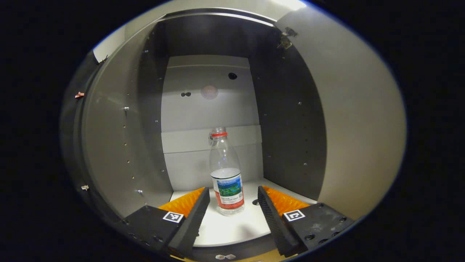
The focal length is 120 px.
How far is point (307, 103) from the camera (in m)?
0.214
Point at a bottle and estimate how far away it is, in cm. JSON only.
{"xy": [225, 167], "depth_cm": 21.6}
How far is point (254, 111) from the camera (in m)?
0.448
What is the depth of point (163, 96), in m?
0.352
